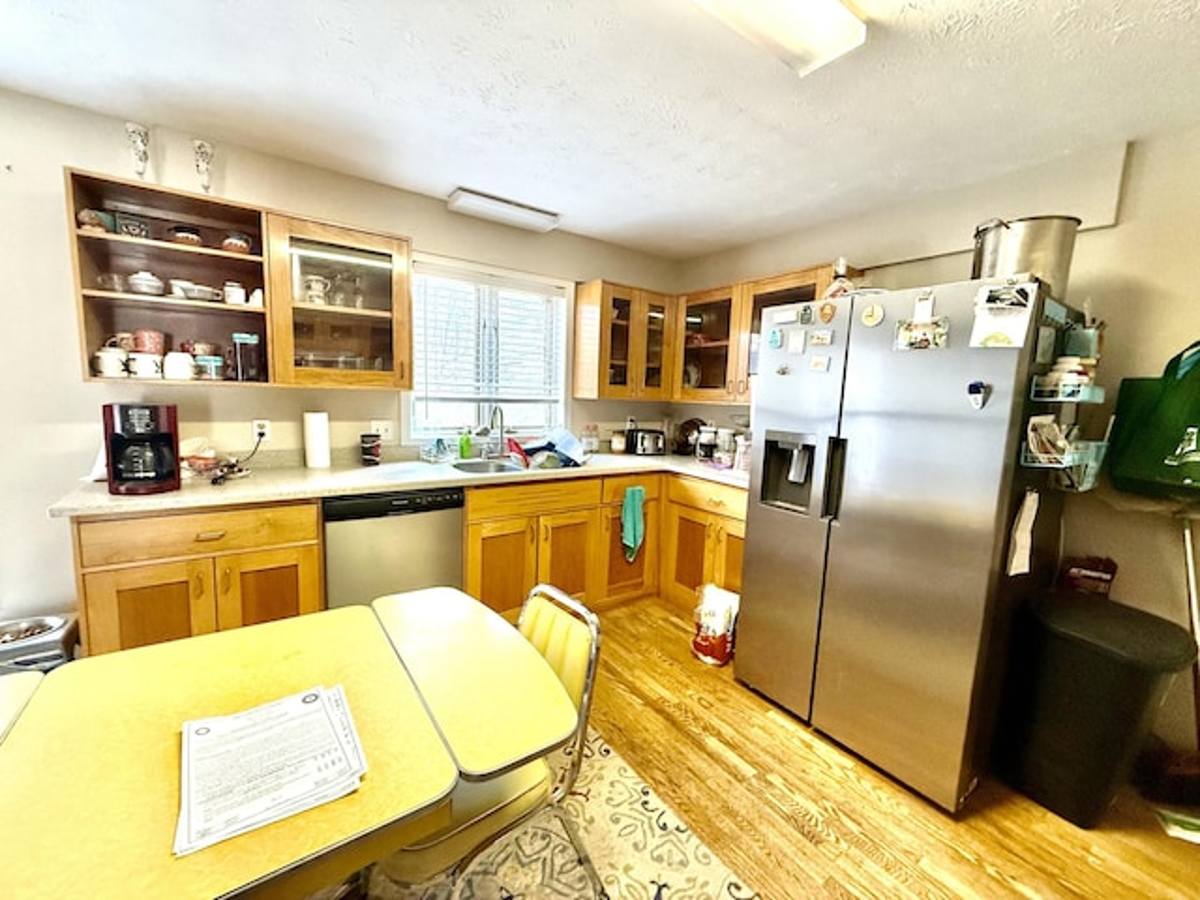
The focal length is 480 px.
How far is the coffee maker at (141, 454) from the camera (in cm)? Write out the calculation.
Edge pixels: (141, 403), (141, 495)
Physical span: about 35.0 cm
Span in pixels = 495 - 403 = 92 px
Depth = focal length * physical span / span in pixels = 480 * 35.0 / 92 = 182.6 cm
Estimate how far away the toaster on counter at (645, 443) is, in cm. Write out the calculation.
Edge pixels: (624, 441), (666, 441)
Physical span: about 31.4 cm
Span in pixels = 666 - 624 = 42 px
Depth = focal length * physical span / span in pixels = 480 * 31.4 / 42 = 358.9 cm
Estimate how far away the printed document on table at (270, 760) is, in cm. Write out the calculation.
Edge pixels: (176, 823), (368, 764)
Physical span: about 33.7 cm
Span in pixels = sqrt((368 - 176)^2 + (823 - 764)^2) = 201 px
Depth = focal length * physical span / span in pixels = 480 * 33.7 / 201 = 80.5 cm
